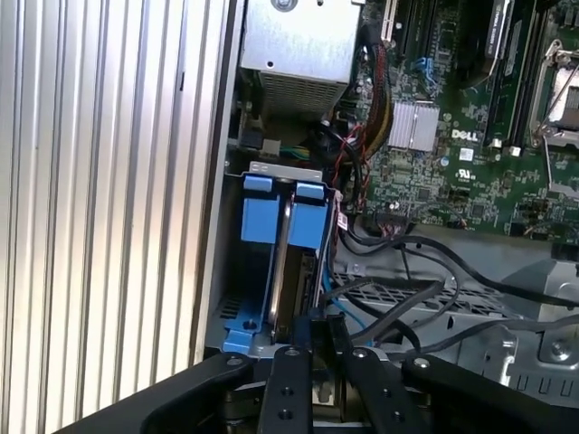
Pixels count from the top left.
The picture puts the spot at (349, 120) at a depth of thirty-four centimetres.
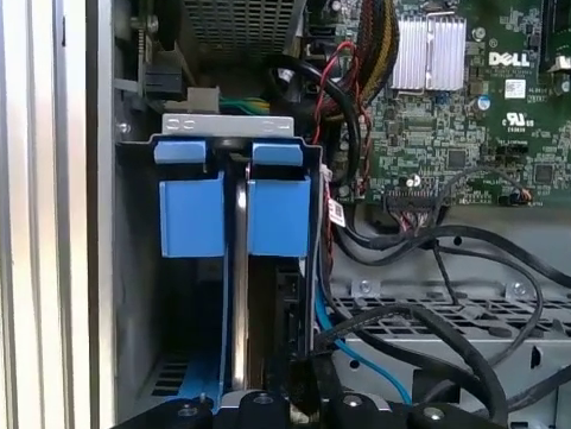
The picture puts the spot at (210, 286) at a depth of thirty centimetres.
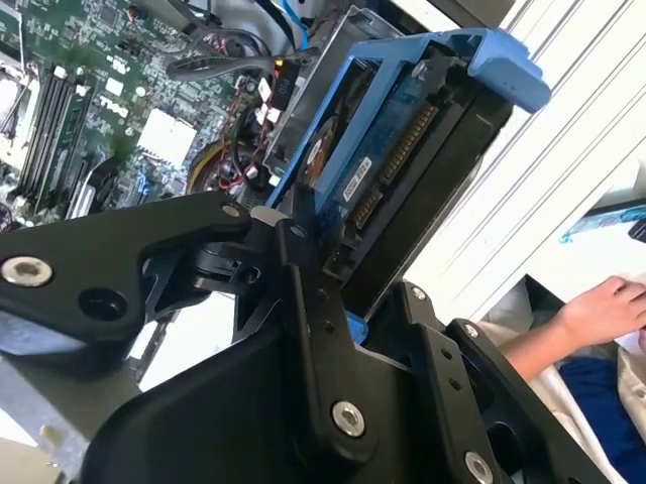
The picture puts the spot at (52, 200) at a depth of forty-one centimetres.
